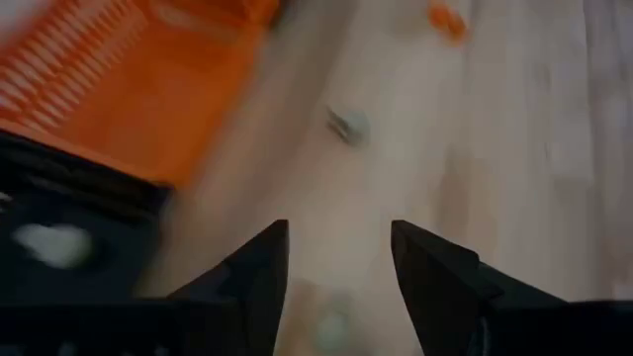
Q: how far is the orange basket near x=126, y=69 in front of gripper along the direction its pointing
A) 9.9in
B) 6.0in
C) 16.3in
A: B
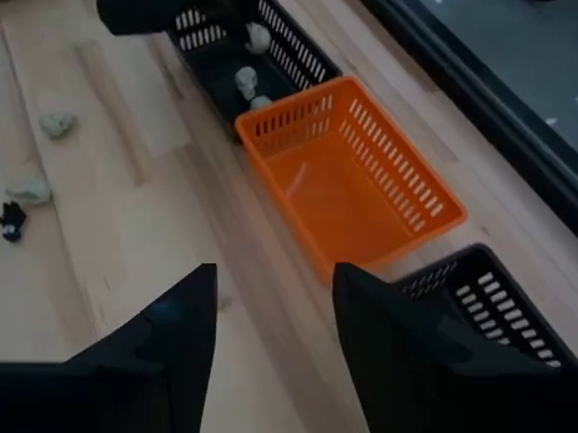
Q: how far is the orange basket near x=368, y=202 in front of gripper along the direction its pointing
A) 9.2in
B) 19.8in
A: A
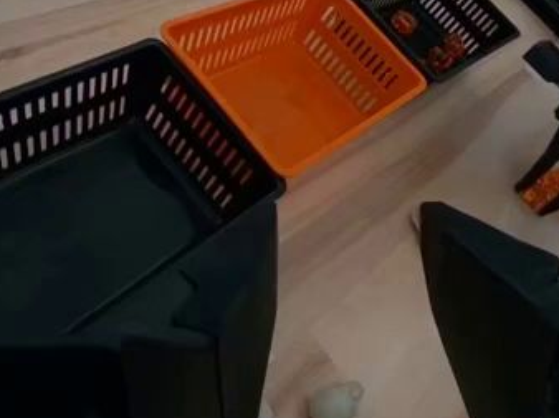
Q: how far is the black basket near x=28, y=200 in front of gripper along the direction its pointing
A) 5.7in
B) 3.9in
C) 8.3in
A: A
